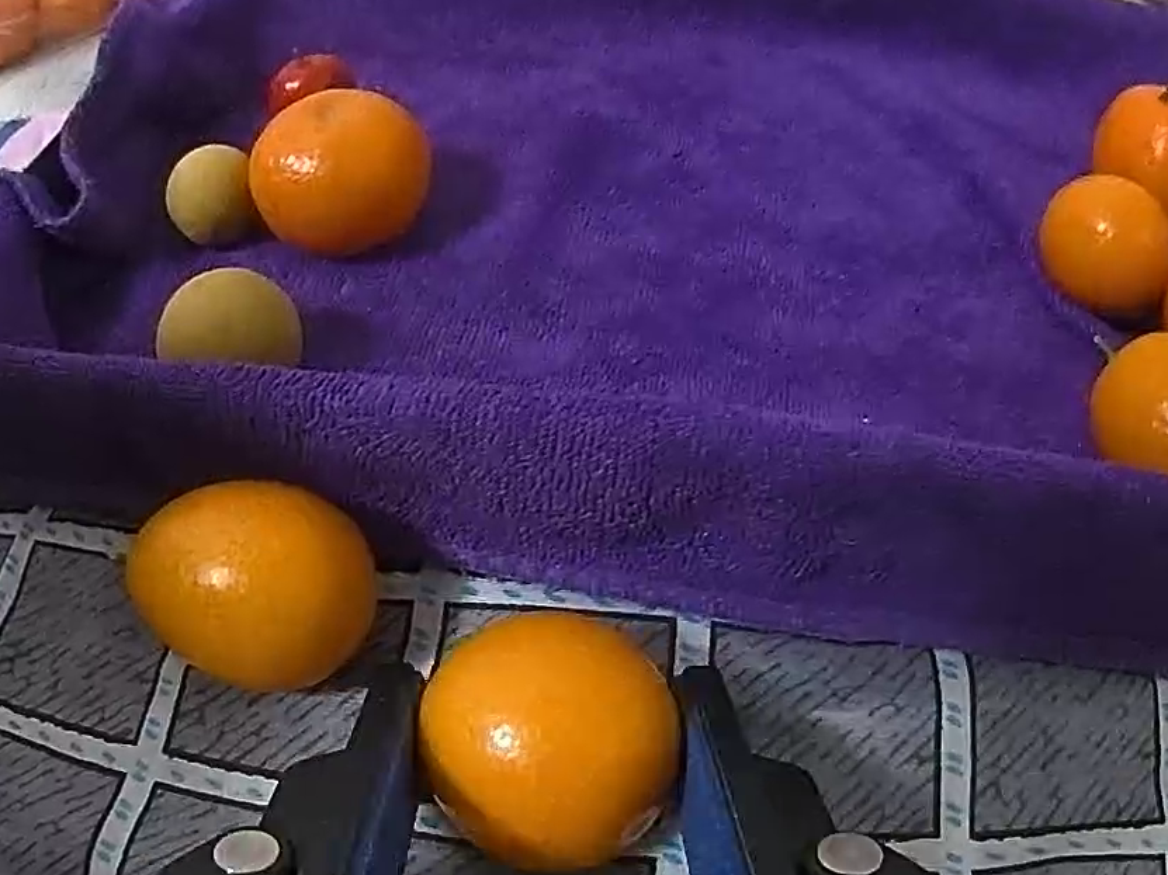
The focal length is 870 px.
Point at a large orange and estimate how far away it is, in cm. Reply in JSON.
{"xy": [550, 728], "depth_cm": 10.1}
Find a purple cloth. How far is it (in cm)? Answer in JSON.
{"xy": [714, 329], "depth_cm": 16.8}
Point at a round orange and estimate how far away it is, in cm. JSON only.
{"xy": [339, 170], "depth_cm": 17.2}
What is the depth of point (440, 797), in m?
0.10
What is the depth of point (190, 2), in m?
0.23
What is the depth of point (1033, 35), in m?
0.22
